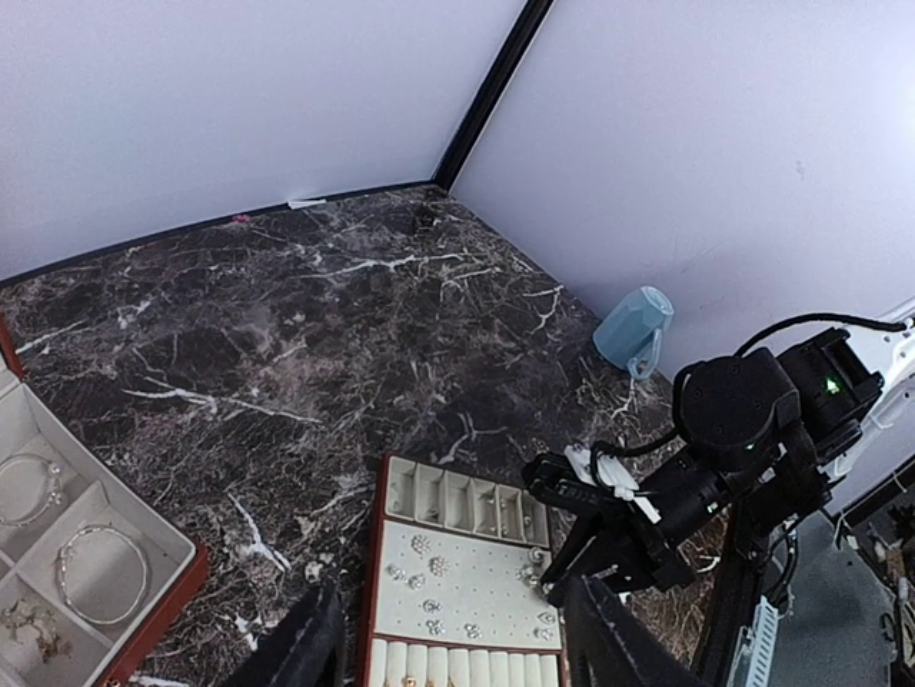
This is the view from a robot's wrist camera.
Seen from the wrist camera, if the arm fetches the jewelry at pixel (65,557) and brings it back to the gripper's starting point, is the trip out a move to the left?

yes

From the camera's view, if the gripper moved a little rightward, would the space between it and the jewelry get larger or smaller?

larger

